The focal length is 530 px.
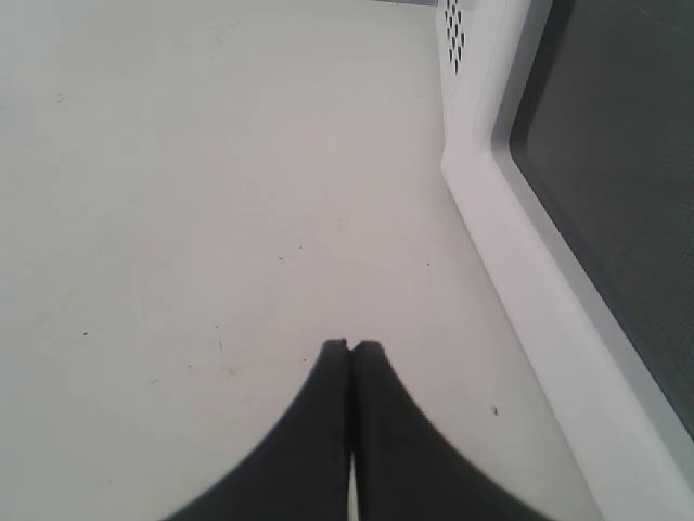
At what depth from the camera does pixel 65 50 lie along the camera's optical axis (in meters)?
0.504

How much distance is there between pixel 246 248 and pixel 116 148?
0.146m

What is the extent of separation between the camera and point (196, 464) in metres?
0.224

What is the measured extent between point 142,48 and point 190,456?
42.2cm

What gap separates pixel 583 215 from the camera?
230 millimetres

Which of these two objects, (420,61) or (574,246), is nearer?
(574,246)

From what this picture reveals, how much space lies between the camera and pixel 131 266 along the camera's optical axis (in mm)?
306

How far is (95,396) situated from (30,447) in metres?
0.031

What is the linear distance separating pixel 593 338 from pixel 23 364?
0.826 feet

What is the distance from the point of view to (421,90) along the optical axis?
1.629 feet

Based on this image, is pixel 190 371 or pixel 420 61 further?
pixel 420 61

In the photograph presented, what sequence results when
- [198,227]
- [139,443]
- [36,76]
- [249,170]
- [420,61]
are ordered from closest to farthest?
1. [139,443]
2. [198,227]
3. [249,170]
4. [36,76]
5. [420,61]

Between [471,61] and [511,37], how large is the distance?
0.151 ft

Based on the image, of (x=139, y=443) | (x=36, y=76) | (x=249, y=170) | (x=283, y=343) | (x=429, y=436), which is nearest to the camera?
(x=429, y=436)

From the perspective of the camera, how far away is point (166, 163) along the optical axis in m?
0.384

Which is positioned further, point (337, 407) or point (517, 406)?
point (517, 406)

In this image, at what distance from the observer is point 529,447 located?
9.52 inches

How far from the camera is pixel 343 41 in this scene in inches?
22.24

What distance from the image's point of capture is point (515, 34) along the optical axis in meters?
0.263

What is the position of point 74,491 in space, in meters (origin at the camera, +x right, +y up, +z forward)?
(-0.107, -0.100, 0.212)

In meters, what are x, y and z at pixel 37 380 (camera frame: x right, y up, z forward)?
(-0.141, -0.066, 0.247)

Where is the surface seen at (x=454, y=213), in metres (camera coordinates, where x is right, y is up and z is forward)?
(0.076, 0.016, 0.367)
